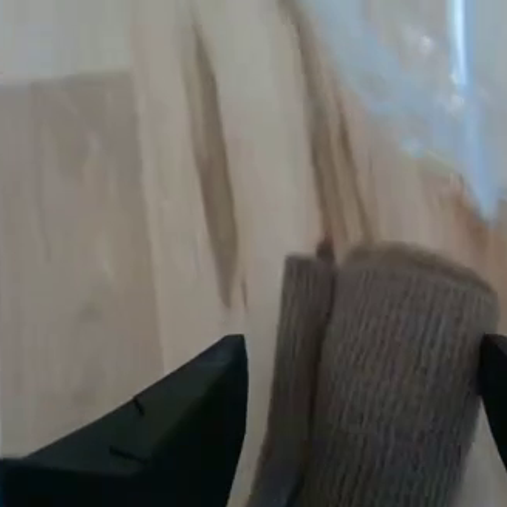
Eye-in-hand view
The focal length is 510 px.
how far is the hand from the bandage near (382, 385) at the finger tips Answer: 0.5 cm
